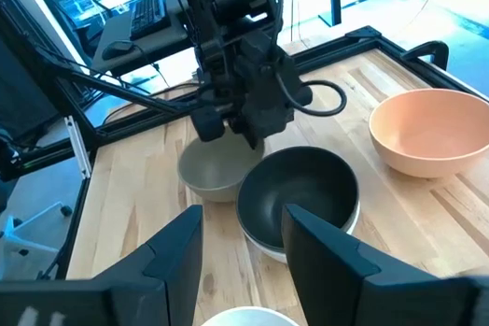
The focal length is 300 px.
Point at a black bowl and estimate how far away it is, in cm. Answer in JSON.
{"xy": [301, 177], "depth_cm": 44.4}
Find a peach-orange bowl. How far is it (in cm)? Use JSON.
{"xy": [434, 125], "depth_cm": 45.9}
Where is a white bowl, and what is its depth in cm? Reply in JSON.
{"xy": [242, 318], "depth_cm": 31.9}
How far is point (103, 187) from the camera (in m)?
0.666
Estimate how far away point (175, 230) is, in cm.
8.3
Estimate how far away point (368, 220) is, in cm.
42.2
